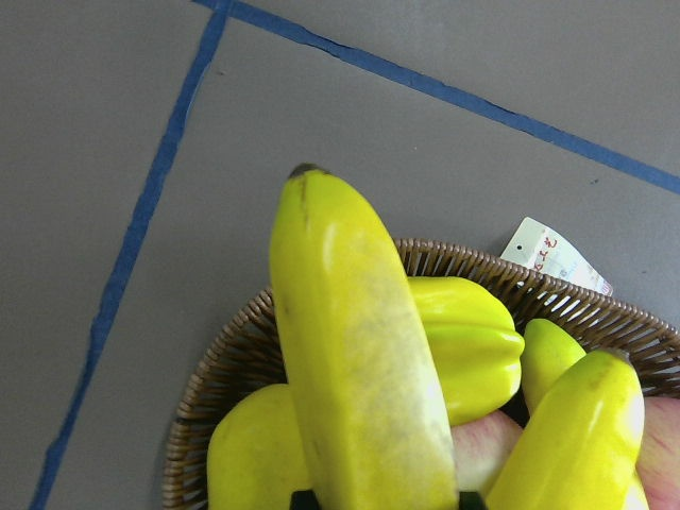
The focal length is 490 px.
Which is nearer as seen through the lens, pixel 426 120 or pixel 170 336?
pixel 170 336

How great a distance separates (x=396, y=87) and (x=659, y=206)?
0.182 meters

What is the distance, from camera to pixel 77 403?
0.843ft

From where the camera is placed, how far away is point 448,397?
0.214 meters

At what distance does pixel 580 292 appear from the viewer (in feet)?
0.817

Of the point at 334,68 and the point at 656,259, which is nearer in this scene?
the point at 334,68

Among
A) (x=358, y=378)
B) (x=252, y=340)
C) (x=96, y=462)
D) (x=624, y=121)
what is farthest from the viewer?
(x=624, y=121)

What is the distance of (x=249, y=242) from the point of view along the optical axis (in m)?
0.272

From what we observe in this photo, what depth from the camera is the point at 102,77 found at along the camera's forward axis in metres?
0.264

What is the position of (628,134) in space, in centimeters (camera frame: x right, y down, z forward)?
(18.0, -7.5, 30.7)

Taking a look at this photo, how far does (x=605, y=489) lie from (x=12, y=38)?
34.4 centimetres

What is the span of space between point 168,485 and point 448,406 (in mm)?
130

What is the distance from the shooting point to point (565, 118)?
301 millimetres

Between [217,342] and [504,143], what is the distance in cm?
20.0

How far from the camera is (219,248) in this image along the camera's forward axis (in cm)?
27.0

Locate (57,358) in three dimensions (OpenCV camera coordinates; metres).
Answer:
(-0.148, 0.055, 0.257)

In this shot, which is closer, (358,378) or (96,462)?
(358,378)

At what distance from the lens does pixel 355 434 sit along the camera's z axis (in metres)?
0.116

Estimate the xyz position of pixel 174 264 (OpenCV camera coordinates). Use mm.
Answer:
(-90, 6, 266)

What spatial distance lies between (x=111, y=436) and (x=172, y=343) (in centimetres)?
5.7

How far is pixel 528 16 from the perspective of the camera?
0.300 metres

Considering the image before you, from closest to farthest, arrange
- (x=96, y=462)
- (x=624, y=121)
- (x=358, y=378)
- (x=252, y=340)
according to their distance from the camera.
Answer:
(x=358, y=378) < (x=252, y=340) < (x=96, y=462) < (x=624, y=121)

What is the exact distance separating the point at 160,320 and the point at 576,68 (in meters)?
0.288
